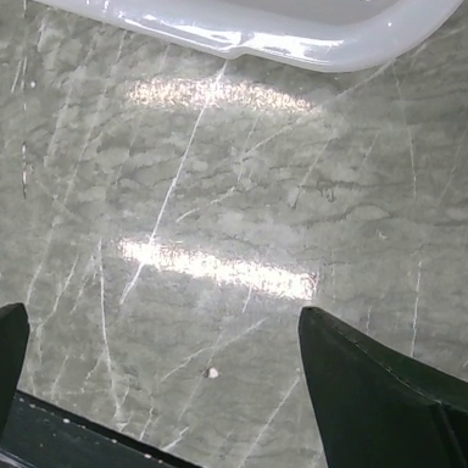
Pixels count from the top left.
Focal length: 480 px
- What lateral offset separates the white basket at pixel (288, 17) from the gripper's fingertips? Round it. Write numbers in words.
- Four centimetres to the right
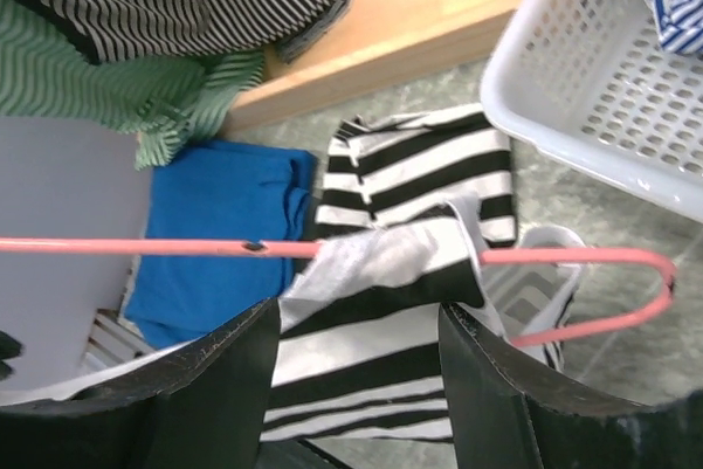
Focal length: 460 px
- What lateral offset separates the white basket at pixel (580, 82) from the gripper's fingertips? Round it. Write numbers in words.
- Seventeen centimetres to the right
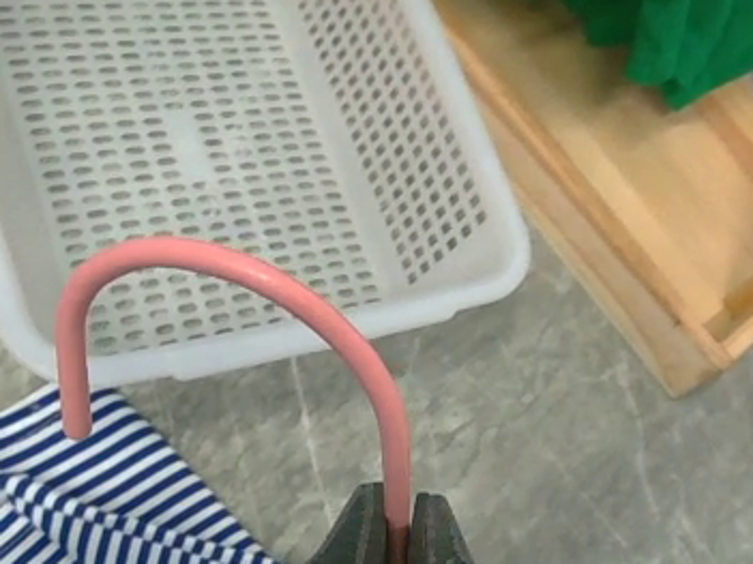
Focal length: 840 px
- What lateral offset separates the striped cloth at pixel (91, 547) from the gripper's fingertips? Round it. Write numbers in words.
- Seventeen centimetres to the left
